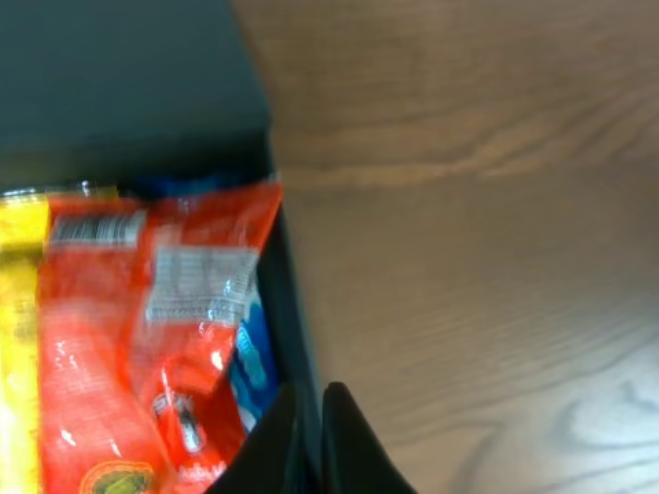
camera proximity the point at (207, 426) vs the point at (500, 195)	the point at (207, 426)
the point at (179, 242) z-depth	19 centimeters
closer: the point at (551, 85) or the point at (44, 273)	the point at (44, 273)
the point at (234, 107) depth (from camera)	20 centimeters
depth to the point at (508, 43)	37 centimeters
